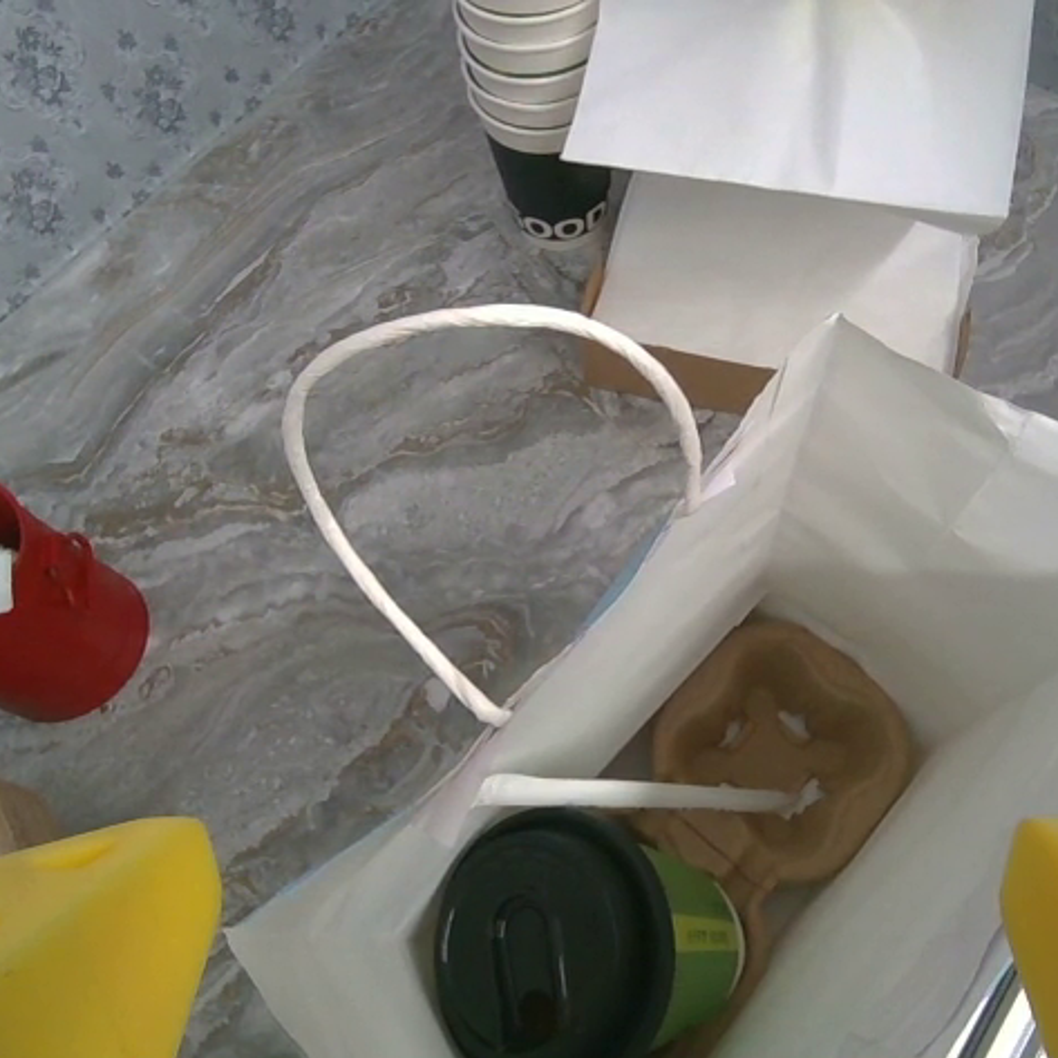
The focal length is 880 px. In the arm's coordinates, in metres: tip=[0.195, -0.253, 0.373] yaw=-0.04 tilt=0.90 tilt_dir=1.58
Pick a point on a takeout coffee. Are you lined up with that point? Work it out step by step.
Takeout coffee: pixel (580, 951)
Where the gripper would land if it went straight down: (648, 933)
Error right in the image: about -0.022 m
Error up in the image: about -0.005 m
Image right, in the arm's axes = (cos(yaw), sin(yaw)) = (cos(-0.04), sin(-0.04)) = (0.999, -0.040)
Image up, in the arm's axes = (-sin(yaw), cos(yaw)) = (0.040, 0.999)
Move = error right * image right + error up * image up = -0.022 * (0.999, -0.040) + (-0.005) * (0.040, 0.999) = (-0.022, -0.004) m
Goal = tip + move = (0.195, -0.253) + (-0.022, -0.004) = (0.173, -0.257) m
Length of the move = sqrt((-0.022)^2 + (-0.004)^2) = 0.022 m
Lined up (within 0.02 m)? 0.022 >= 0.02, so no
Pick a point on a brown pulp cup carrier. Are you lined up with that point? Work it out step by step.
Brown pulp cup carrier: pixel (786, 728)
Where the gripper would land if it went straight down: (648, 933)
Error right in the image: about 0.068 m
Error up in the image: about 0.101 m
Image right, in the arm's axes = (cos(yaw), sin(yaw)) = (cos(-0.04), sin(-0.04)) = (0.999, -0.040)
Image up, in the arm's axes = (-sin(yaw), cos(yaw)) = (0.040, 0.999)
Move = error right * image right + error up * image up = 0.068 * (0.999, -0.040) + 0.101 * (0.040, 0.999) = (0.072, 0.098) m
Goal = tip + move = (0.195, -0.253) + (0.072, 0.098) = (0.267, -0.155) m
Length of the move = sqrt(0.072^2 + 0.098^2) = 0.122 m
Lined up (within 0.02 m)? 0.122 >= 0.02, so no
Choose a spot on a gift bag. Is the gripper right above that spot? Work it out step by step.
Gift bag: pixel (918, 515)
Where the gripper would land if it went straight down: (648, 933)
Error right in the image: about 0.087 m
Error up in the image: about 0.119 m
Image right, in the arm's axes = (cos(yaw), sin(yaw)) = (cos(-0.04), sin(-0.04)) = (0.999, -0.040)
Image up, in the arm's axes = (-sin(yaw), cos(yaw)) = (0.040, 0.999)
Move = error right * image right + error up * image up = 0.087 * (0.999, -0.040) + 0.119 * (0.040, 0.999) = (0.092, 0.115) m
Goal = tip + move = (0.195, -0.253) + (0.092, 0.115) = (0.287, -0.138) m
Length of the move = sqrt(0.092^2 + 0.115^2) = 0.147 m
Lined up (within 0.02 m)? 0.147 >= 0.02, so no
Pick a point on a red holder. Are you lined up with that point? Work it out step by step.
Red holder: pixel (25, 627)
Where the gripper would land if it went straight down: (648, 933)
Error right in the image: about -0.285 m
Error up in the image: about 0.129 m
Image right, in the arm's axes = (cos(yaw), sin(yaw)) = (cos(-0.04), sin(-0.04)) = (0.999, -0.040)
Image up, in the arm's axes = (-sin(yaw), cos(yaw)) = (0.040, 0.999)
Move = error right * image right + error up * image up = -0.285 * (0.999, -0.040) + 0.129 * (0.040, 0.999) = (-0.280, 0.140) m
Goal = tip + move = (0.195, -0.253) + (-0.280, 0.140) = (-0.085, -0.113) m
Length of the move = sqrt((-0.280)^2 + 0.140^2) = 0.313 m
Lined up (within 0.02 m)? 0.313 >= 0.02, so no
